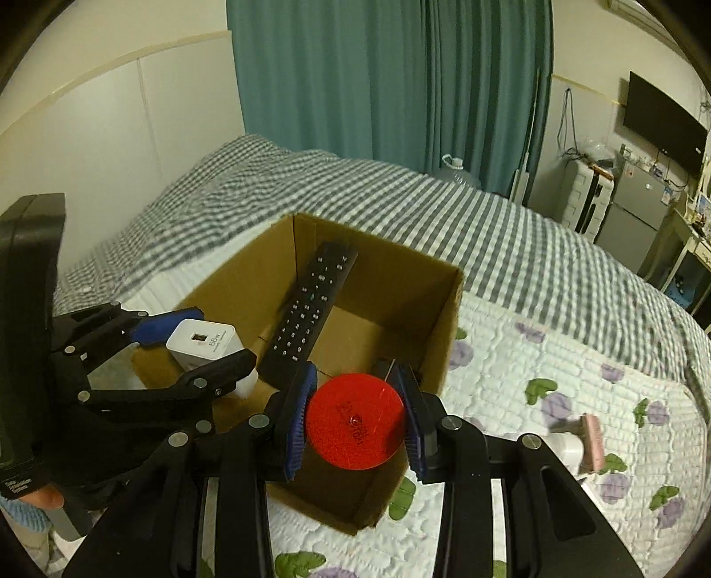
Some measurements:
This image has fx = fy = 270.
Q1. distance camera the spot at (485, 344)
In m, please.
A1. 0.284 m

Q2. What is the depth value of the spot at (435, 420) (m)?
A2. 0.078 m

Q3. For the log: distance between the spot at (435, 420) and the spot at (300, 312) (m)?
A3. 0.195 m

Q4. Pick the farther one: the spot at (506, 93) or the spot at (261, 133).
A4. the spot at (506, 93)

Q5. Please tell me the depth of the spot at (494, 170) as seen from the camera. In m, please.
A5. 1.757 m

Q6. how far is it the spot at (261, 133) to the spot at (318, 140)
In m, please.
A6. 0.333 m

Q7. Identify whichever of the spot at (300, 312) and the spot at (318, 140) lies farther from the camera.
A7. the spot at (318, 140)

